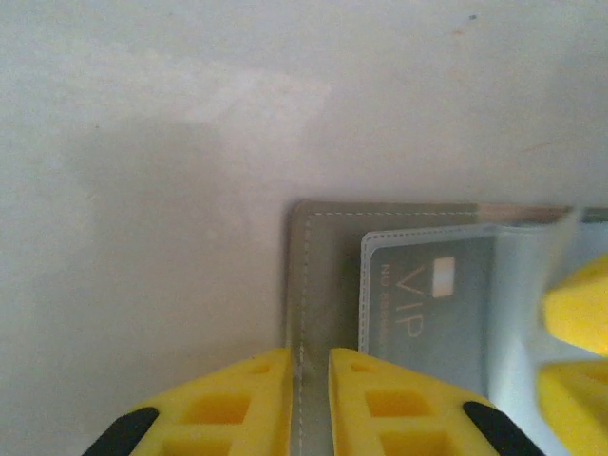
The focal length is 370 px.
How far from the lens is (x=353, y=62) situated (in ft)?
0.312

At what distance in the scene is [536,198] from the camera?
12.6 centimetres

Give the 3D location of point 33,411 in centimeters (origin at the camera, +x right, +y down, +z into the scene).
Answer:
(-5.9, 4.0, 8.0)

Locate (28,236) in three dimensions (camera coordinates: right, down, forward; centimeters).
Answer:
(-5.6, 0.2, 7.5)

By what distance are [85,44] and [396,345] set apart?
0.104 m

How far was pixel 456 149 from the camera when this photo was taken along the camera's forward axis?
0.111 metres

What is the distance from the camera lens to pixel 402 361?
0.353ft

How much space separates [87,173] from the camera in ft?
0.254

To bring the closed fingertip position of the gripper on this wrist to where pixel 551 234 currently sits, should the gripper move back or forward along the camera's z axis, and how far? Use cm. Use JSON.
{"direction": "forward", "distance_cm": 2.6}

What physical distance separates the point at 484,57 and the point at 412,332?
8.4 cm

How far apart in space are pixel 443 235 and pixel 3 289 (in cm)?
10.6

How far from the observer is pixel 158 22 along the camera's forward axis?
0.078 meters

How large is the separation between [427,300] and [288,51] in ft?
0.253

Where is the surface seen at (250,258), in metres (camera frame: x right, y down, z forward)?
(-0.013, 0.008, 0.093)

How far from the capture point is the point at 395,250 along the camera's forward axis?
0.332 feet

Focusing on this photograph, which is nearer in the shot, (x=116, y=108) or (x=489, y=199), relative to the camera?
(x=116, y=108)

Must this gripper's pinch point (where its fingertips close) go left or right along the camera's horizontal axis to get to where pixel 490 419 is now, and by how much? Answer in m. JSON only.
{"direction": "right", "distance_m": 0.028}

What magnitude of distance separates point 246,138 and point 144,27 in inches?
1.20

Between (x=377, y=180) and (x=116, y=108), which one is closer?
(x=116, y=108)

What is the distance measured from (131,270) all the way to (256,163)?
0.038m

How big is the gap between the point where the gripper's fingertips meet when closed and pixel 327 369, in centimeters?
1.1

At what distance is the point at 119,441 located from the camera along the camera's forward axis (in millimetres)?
54

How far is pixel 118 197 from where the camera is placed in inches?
3.15

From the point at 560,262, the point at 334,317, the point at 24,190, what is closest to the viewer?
the point at 24,190

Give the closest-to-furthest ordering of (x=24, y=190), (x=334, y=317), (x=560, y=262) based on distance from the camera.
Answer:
(x=24, y=190)
(x=334, y=317)
(x=560, y=262)

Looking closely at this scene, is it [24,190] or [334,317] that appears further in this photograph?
[334,317]

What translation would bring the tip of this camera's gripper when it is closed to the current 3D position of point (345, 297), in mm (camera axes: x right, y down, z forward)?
(9, -16, 6)
